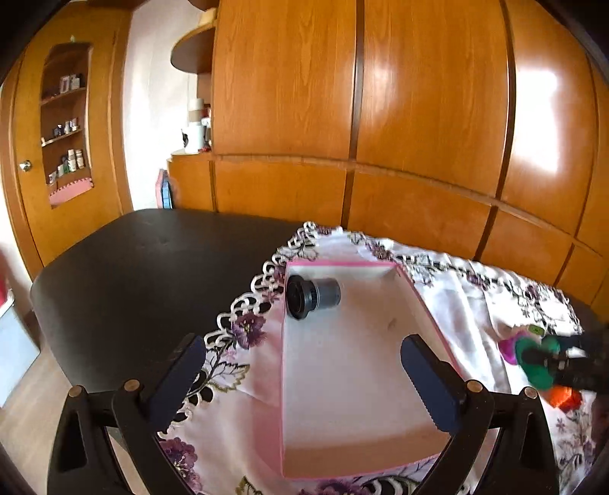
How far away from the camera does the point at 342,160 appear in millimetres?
503

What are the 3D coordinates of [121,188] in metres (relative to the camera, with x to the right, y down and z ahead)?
(-1.388, -0.596, 1.331)

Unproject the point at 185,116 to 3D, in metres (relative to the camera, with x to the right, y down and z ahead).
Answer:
(-0.668, -0.855, 1.012)

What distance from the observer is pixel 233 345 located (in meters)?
0.263

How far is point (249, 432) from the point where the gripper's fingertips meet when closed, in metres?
0.136

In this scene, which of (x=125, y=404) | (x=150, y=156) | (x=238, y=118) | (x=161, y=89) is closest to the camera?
(x=125, y=404)

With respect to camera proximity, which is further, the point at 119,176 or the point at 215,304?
the point at 119,176

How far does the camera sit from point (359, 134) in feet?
1.500

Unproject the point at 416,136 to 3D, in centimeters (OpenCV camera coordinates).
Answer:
(25.3, -28.8, 41.6)

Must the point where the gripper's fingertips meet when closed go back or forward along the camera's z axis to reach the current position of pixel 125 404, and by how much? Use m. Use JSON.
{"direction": "back", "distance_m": 0.082}

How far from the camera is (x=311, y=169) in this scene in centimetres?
53.3

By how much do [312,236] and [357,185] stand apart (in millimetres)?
168

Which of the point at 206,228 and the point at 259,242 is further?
the point at 206,228

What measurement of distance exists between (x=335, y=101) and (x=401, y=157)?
196 mm

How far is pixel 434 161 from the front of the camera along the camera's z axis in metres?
0.431

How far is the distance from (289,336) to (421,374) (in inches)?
8.22

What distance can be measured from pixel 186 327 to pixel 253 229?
318 mm

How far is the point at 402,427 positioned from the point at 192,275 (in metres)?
0.386

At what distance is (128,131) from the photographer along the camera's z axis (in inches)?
45.30

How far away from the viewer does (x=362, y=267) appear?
0.373m

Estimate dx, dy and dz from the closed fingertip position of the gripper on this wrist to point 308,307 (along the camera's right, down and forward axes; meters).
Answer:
(0.008, 0.016, 0.151)

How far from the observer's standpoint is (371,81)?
1.238 feet

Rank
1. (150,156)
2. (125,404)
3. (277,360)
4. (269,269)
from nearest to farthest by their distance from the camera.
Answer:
(125,404) < (277,360) < (269,269) < (150,156)

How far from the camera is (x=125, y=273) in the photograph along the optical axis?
376mm

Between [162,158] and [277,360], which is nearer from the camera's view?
[277,360]

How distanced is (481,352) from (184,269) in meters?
0.515

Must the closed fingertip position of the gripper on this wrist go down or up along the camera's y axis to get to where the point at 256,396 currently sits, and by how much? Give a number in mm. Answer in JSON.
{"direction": "down", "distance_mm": 97}
